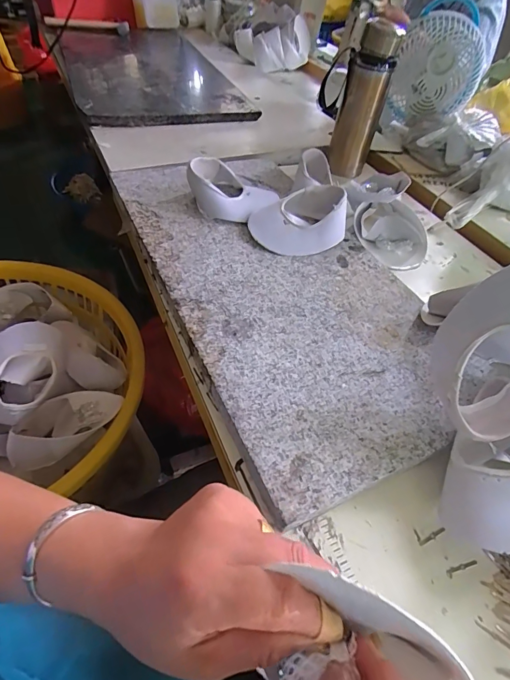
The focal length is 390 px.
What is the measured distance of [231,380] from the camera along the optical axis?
1.255 ft

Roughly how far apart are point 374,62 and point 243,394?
608 mm

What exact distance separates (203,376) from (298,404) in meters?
0.106

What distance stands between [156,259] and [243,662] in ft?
1.397

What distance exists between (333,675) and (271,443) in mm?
182

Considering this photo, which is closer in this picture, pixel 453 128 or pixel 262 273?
pixel 262 273

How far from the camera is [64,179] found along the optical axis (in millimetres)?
1736

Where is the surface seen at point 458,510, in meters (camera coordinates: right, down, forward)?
(0.168, 0.140, 0.319)

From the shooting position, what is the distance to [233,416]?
0.356m

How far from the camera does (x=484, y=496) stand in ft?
1.025

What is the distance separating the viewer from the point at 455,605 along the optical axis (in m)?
0.297

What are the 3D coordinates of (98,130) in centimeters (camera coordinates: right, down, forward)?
(-31.5, -42.0, 77.8)

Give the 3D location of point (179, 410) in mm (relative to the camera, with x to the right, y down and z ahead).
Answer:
(-177, 166, 908)

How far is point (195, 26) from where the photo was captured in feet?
4.142

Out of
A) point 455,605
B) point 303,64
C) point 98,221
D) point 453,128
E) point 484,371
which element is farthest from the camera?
point 98,221

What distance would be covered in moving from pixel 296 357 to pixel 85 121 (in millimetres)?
691

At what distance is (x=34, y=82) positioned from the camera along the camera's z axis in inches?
88.04

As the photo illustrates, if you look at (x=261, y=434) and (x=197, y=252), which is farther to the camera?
(x=197, y=252)

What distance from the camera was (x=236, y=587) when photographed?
0.166m

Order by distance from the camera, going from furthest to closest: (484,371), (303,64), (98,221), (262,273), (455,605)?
(98,221), (303,64), (262,273), (484,371), (455,605)

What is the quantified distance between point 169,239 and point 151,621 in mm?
444

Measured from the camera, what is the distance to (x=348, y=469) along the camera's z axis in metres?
0.333
